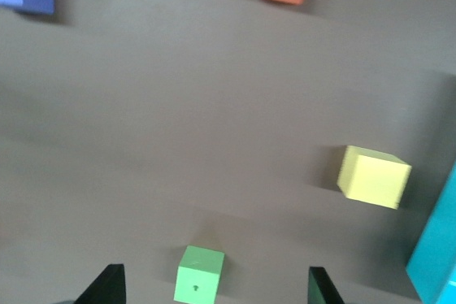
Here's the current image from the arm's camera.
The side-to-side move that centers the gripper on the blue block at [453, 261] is 0.27 metres to the right.
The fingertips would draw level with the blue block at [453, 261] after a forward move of 0.20 metres.
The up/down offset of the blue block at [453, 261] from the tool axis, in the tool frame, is 0.09 metres down.
